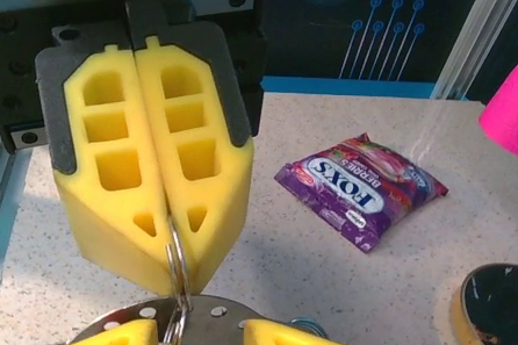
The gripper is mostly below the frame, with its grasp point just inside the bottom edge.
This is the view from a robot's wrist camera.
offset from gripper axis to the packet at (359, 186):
Right by 0.179 meters; down by 0.161 meters.
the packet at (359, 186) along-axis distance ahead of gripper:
0.376 meters.
